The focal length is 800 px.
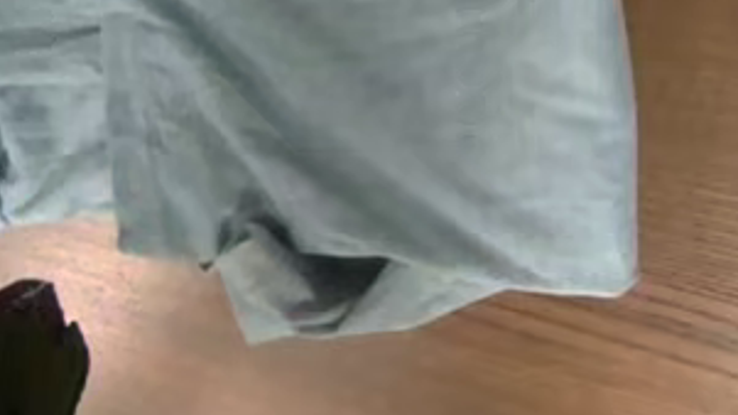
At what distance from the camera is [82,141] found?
1.145 feet

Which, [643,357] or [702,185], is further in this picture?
[643,357]

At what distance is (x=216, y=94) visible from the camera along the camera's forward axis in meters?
0.282

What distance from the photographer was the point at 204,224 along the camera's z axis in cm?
30.5

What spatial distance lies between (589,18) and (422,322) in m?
0.145

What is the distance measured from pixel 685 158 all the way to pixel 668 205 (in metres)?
0.018

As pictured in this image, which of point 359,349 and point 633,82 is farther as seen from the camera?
point 359,349

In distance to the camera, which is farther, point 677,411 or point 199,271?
point 199,271

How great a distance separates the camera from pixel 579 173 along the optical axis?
0.807ft

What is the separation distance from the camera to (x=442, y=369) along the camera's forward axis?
0.327 meters

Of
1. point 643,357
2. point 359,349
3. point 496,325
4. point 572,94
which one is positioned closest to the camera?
point 572,94

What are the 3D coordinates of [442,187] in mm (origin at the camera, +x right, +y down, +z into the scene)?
(25, -7, 267)

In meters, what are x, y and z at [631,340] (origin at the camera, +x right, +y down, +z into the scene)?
(0.096, 0.048, 0.287)

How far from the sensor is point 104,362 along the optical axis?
41.1 cm

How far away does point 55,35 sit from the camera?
0.310 metres

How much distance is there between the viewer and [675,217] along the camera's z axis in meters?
0.263

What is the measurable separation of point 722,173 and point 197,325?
23.7 cm

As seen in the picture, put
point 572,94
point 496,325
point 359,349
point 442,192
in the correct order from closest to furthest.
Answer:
point 572,94, point 442,192, point 496,325, point 359,349

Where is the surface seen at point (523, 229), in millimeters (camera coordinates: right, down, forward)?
(51, 7, 260)

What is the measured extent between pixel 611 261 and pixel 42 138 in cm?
24.4

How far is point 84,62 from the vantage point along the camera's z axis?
31.3cm

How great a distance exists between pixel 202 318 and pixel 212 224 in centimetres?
8.2

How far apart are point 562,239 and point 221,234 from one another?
0.127 meters
